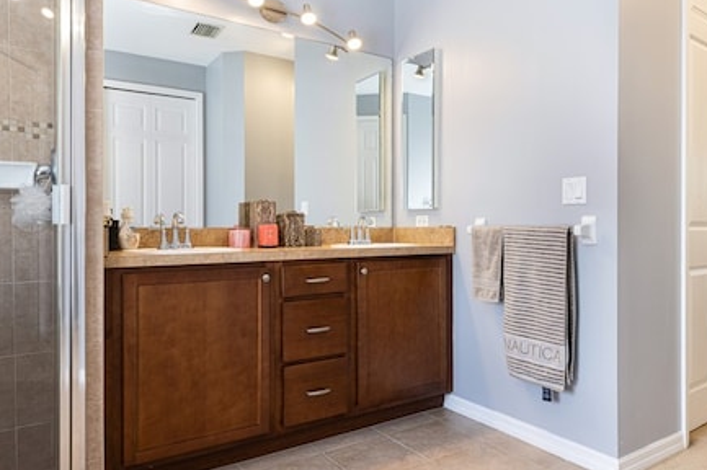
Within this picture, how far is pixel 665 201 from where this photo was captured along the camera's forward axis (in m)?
2.09

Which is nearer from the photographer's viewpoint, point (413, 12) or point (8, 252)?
point (8, 252)

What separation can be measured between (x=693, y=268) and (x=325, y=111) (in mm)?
2034

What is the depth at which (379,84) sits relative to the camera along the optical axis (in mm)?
3105

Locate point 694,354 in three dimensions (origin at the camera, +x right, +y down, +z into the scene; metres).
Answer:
(1.58, 0.56, 2.27)

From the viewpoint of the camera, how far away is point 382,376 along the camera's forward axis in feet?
8.16

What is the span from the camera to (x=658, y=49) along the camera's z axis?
2062 mm

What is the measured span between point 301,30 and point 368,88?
1.64 ft

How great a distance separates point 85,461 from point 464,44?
2.42m

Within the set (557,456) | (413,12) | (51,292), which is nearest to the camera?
(51,292)

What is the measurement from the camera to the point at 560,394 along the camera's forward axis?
2.12 meters

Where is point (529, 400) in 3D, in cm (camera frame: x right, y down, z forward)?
(80, 75, 227)

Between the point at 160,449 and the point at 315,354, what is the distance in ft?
2.27

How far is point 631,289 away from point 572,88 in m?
0.85

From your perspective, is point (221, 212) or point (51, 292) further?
point (221, 212)

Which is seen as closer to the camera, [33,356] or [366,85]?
[33,356]

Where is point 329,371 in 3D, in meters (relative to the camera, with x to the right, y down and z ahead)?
(-0.10, 0.61, 2.33)

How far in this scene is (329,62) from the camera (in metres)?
2.95

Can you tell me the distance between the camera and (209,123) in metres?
2.58

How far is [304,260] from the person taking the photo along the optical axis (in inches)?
88.9

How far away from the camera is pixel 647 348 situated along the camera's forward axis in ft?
6.60

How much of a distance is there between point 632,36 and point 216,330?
78.3 inches

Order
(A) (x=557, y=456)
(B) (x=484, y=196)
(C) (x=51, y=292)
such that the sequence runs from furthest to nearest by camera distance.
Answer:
(B) (x=484, y=196)
(A) (x=557, y=456)
(C) (x=51, y=292)
